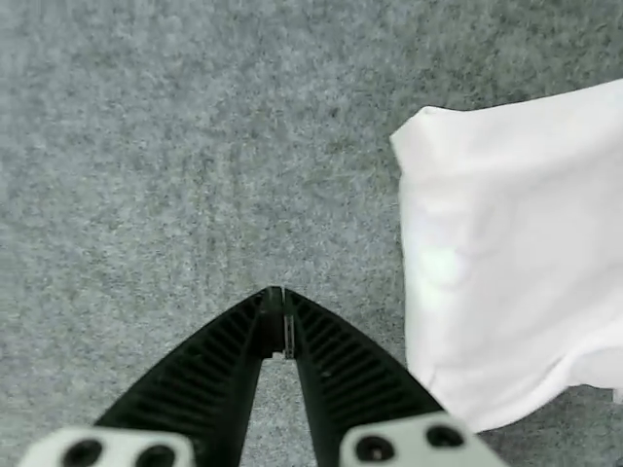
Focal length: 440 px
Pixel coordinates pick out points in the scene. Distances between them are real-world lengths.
From the point at 227,413 to the point at 544,452 it is 0.236m.
By my estimate, the point at 572,388 is 0.228m from the camera.
The distance from the camera to the point at 317,245 is 0.203m.
The point at 227,413 has a depth from the camera of 0.086m.
